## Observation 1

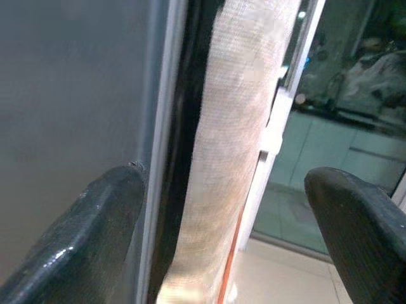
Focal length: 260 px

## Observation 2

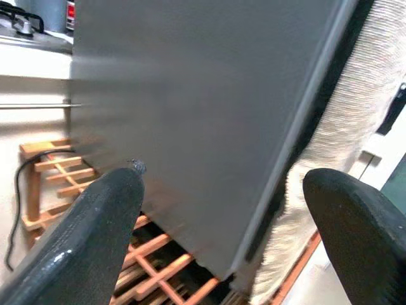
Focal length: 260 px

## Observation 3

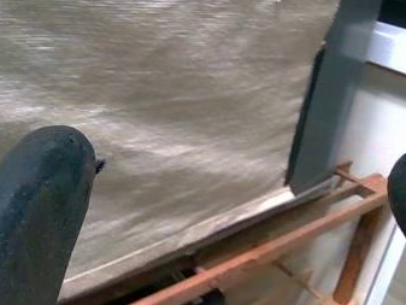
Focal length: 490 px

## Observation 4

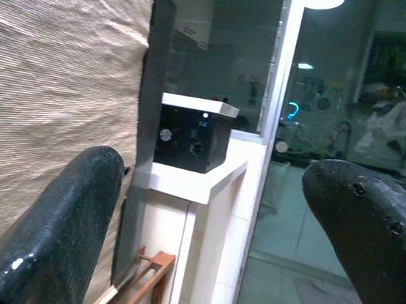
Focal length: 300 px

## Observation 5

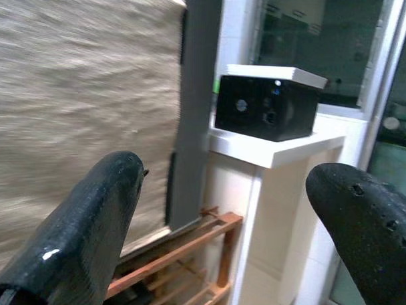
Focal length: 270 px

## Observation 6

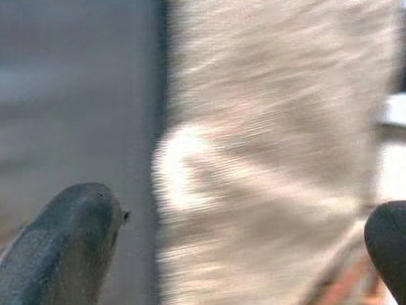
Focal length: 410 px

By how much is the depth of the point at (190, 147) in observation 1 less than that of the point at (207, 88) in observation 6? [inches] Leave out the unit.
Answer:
3.5
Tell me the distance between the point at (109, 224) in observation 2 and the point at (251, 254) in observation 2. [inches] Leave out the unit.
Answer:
9.1
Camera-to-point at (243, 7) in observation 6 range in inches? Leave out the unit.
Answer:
7.3
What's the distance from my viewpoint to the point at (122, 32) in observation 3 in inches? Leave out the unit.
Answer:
9.5
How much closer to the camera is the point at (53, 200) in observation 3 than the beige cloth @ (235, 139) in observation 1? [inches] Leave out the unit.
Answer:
1.4
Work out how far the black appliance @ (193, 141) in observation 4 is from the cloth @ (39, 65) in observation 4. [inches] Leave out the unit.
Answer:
19.0
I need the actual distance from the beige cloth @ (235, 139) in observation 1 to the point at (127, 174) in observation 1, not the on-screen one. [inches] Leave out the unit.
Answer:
1.9
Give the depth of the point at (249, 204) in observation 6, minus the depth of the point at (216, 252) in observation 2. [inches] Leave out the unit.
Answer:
-3.0
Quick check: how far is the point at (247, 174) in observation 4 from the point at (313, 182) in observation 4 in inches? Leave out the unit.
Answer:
37.3
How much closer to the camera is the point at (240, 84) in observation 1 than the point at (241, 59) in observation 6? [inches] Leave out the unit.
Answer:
3.5
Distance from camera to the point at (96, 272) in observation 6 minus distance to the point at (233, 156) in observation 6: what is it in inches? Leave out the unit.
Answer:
-4.6
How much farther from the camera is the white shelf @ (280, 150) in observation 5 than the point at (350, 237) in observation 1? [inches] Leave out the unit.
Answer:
18.6
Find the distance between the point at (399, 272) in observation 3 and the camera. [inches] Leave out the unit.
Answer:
24.7
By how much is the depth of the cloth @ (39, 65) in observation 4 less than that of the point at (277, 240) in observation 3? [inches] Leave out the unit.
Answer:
8.4
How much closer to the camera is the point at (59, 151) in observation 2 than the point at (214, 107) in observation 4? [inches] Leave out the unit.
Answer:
8.1
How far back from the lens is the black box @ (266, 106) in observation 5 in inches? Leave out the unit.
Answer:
24.2
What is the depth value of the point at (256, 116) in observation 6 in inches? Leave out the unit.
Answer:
8.0
